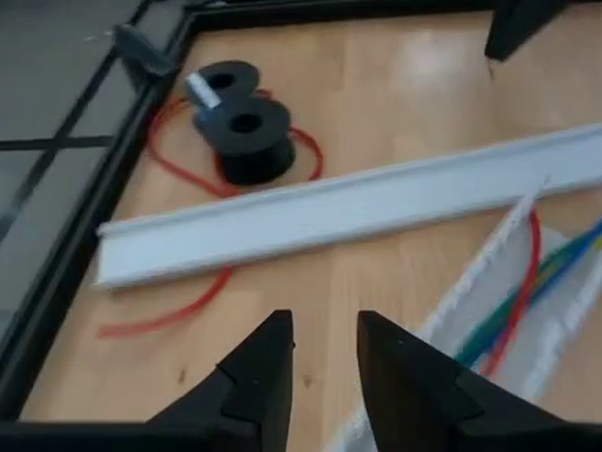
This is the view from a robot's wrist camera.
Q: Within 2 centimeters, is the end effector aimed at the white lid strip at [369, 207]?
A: no
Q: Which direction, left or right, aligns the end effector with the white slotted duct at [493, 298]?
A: The white slotted duct at [493, 298]? right.
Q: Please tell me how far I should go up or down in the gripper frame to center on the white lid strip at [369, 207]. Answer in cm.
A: Move the gripper 2.1 centimeters down.
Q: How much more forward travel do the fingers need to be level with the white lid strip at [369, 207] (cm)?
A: Approximately 20.4 centimeters.
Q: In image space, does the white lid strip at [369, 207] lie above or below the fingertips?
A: The white lid strip at [369, 207] appears above the fingertips in the image.
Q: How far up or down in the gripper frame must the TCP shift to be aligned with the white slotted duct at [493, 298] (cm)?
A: Shift 5.7 centimeters down.
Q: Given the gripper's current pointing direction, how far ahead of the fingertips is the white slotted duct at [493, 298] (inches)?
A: About 5.3 inches, forward only.
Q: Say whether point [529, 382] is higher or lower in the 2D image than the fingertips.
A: In the 2D image, point [529, 382] appears lower than the fingertips.
